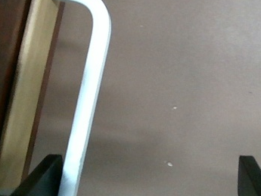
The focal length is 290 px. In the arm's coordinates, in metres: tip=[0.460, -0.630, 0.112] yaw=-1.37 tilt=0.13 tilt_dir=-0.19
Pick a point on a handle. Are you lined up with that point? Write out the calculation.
Handle: pixel (89, 87)
Going straight down, the gripper lands at: (153, 128)
Offset right in the image: about -0.026 m
Offset up in the image: about 0.049 m
Image right, in the arm's axes = (cos(yaw), sin(yaw)) = (cos(-1.37), sin(-1.37)) = (0.199, -0.980)
Image up, in the arm's axes = (-sin(yaw), cos(yaw)) = (0.980, 0.199)
Move = offset right * image right + offset up * image up = -0.026 * (0.199, -0.980) + 0.049 * (0.980, 0.199) = (0.043, 0.035) m
New position = tip + move = (0.460, -0.630) + (0.043, 0.035) = (0.503, -0.595) m
Distance to move = sqrt(0.043^2 + 0.035^2) = 0.055 m
Lined up (within 0.02 m)? 0.055 >= 0.02, so no
